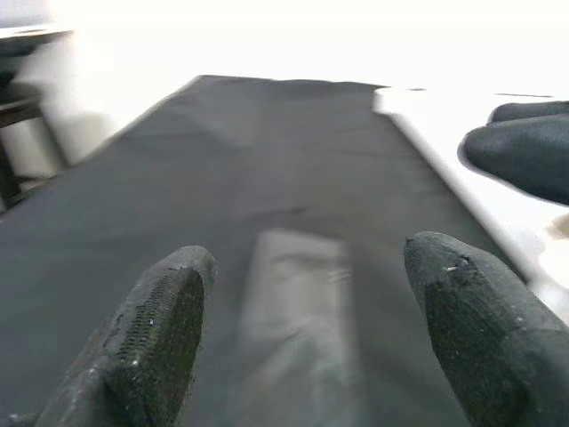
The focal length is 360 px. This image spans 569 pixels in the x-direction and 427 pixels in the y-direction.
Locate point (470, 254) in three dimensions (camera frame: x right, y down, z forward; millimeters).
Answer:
(39, 9, 78)

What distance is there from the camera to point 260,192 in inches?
13.61

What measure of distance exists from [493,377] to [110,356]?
0.218 ft

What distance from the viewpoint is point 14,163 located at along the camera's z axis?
78.8cm

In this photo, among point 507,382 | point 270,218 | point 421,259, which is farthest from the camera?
point 270,218

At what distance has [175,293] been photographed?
7.5cm

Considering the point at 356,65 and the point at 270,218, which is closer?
the point at 270,218

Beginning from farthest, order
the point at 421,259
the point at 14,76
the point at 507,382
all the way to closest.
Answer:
the point at 14,76 > the point at 421,259 > the point at 507,382

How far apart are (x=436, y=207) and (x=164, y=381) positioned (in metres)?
0.323

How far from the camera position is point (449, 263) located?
0.078m

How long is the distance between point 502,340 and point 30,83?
0.983 m

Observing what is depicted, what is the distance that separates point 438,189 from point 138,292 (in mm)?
359

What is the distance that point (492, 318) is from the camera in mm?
64

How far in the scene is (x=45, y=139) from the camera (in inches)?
34.68

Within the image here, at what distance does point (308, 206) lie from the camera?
12.94 inches

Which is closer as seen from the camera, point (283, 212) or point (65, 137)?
point (283, 212)

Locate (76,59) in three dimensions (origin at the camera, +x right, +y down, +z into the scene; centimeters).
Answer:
(-48.8, -35.9, 82.2)

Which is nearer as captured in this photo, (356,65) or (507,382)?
(507,382)

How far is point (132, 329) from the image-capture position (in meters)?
0.065

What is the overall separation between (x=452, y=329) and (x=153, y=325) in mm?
59

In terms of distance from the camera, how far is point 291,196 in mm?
346

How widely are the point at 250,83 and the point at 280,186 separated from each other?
1.590 feet

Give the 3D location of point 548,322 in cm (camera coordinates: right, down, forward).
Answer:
(4.3, 1.8, 6.0)
